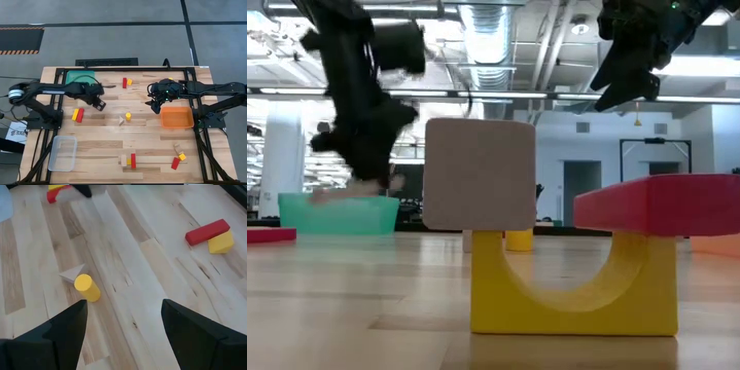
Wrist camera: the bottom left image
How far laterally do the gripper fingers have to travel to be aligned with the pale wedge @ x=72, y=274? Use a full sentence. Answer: The lateral offset of the pale wedge @ x=72, y=274 from the gripper fingertips is 3.2 inches to the left.
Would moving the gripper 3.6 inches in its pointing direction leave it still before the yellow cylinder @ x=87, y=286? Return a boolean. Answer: true
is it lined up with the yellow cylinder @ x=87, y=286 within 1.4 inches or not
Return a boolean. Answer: false
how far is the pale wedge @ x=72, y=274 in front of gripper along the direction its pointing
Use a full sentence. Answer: The along-axis distance from the fingertips to the pale wedge @ x=72, y=274 works out to 8.1 inches.
